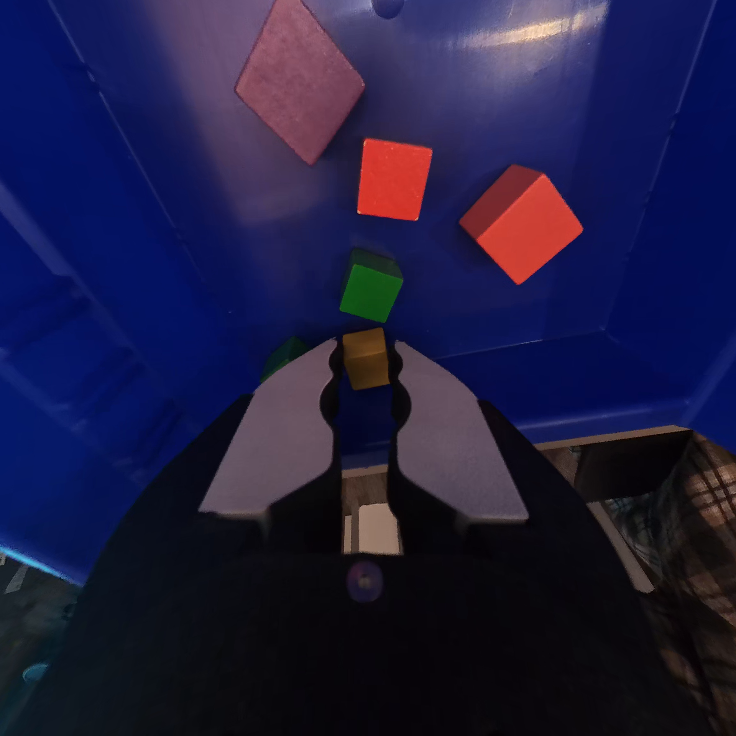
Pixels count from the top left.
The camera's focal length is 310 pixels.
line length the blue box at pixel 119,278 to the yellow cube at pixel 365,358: 0.09 meters
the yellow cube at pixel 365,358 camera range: 0.14 meters
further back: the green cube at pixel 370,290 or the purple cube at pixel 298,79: the green cube
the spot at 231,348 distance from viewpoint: 0.15 meters
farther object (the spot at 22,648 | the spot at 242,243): the spot at 22,648
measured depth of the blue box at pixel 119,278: 0.10 meters
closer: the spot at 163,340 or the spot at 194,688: the spot at 194,688
